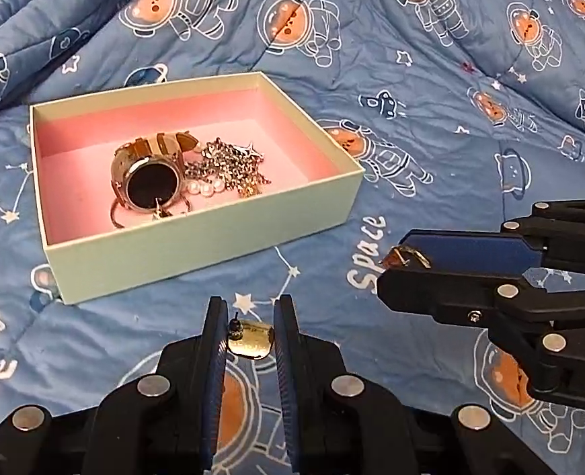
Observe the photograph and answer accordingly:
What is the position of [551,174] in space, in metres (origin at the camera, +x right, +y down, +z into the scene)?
(0.288, -0.062, 0.387)

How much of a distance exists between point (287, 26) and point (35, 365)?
1.301ft

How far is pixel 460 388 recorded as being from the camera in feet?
0.726

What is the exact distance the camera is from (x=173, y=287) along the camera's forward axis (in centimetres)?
23.1

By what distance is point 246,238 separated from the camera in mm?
248

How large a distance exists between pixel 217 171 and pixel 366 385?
0.245 m

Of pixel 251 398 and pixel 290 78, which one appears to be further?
pixel 290 78

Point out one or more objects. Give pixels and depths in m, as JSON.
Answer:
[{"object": "small gold charm", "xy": [251, 338], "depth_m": 0.121}]

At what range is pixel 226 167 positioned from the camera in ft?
0.996

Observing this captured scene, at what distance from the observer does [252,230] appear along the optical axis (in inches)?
9.65

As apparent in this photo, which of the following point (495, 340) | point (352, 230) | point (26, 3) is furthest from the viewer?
point (26, 3)

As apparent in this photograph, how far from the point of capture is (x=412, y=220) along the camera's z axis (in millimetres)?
314

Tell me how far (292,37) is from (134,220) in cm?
27.5

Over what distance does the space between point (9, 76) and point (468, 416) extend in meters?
0.392

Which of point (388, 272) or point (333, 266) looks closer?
point (388, 272)

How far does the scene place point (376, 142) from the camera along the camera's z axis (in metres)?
0.377

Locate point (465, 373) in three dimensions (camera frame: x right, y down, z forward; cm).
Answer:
(10.7, 8.5, 22.9)

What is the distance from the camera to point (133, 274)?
0.709 feet
